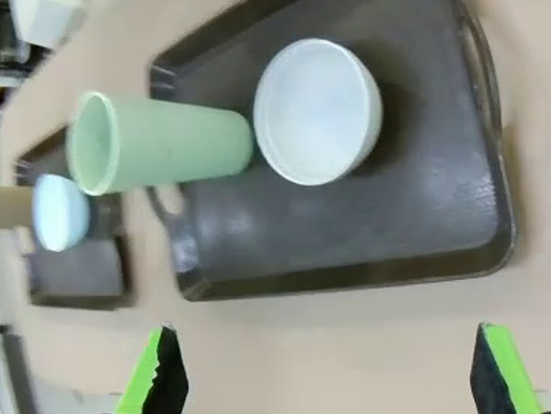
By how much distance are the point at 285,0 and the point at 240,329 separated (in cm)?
34.0

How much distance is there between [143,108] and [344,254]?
0.699 ft

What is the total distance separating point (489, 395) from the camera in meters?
0.115

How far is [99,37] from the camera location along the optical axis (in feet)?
2.453

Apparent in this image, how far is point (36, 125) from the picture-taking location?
0.934 meters

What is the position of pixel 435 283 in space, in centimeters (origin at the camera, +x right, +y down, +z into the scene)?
(12.5, 6.1, 40.6)

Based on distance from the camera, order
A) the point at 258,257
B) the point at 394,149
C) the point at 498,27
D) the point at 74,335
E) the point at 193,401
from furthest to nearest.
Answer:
the point at 74,335 > the point at 193,401 > the point at 258,257 > the point at 394,149 > the point at 498,27

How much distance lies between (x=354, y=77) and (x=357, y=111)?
28 mm

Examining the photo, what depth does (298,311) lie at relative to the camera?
508mm

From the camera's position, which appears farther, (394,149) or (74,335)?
(74,335)

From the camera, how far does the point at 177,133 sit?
0.465 metres

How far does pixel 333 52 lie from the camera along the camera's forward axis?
0.416 meters

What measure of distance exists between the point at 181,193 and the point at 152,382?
50.2cm

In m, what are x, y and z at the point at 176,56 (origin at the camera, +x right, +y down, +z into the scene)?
(-0.115, -0.169, 0.586)

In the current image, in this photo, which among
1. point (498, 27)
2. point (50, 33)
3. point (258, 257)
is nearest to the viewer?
point (498, 27)

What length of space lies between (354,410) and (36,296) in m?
0.717

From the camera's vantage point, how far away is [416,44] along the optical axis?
15.63 inches

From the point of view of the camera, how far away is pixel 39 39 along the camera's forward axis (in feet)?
8.129

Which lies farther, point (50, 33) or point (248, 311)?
point (50, 33)

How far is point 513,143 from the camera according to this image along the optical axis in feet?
1.160

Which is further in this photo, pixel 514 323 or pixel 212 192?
pixel 212 192

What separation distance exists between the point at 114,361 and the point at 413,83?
625 millimetres

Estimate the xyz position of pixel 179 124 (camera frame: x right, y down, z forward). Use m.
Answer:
(-0.086, -0.072, 0.465)
